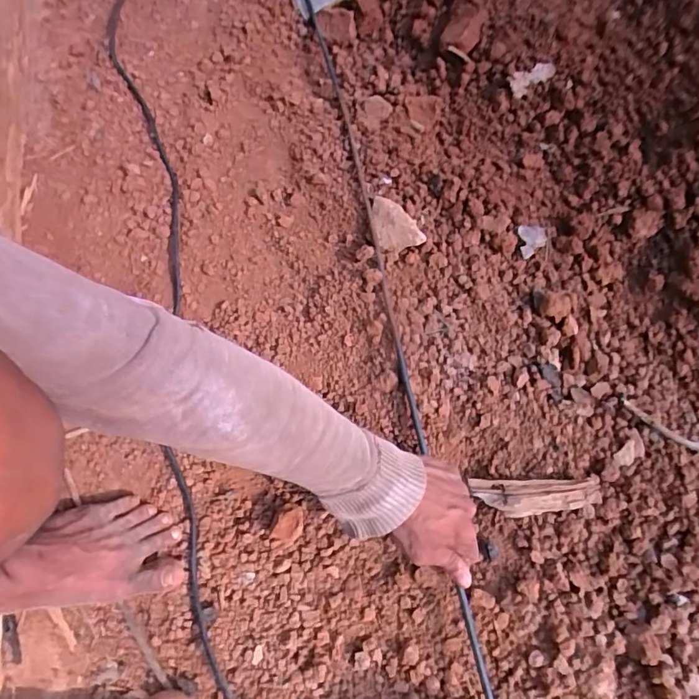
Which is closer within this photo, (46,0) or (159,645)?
(159,645)

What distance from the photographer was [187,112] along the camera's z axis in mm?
730

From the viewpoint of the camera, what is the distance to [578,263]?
25.45 inches

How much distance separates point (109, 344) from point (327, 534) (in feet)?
1.10

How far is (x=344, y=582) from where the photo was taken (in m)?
0.51

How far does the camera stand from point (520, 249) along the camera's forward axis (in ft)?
2.12

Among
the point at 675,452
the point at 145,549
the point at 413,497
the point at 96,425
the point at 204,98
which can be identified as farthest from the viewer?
the point at 204,98

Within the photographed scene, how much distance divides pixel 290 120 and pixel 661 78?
0.52 m

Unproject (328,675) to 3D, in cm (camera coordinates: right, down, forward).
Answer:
(-2.0, 32.0, 47.8)

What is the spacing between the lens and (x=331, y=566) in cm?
51.2

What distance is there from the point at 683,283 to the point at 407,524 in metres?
0.47

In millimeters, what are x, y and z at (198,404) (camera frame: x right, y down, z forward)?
(-109, 39, 348)

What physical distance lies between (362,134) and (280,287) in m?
0.27

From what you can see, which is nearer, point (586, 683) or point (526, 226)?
point (586, 683)

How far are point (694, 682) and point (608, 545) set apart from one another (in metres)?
0.14

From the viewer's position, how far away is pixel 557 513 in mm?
534

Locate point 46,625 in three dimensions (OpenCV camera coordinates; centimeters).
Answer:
(-30.8, 28.0, 49.3)

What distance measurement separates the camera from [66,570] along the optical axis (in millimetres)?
458

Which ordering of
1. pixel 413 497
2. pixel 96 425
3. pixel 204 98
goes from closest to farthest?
pixel 96 425
pixel 413 497
pixel 204 98

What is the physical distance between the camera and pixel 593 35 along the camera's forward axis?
684mm

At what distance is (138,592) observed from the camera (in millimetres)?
485

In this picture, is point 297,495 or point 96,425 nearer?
point 96,425

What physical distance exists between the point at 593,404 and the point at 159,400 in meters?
0.49
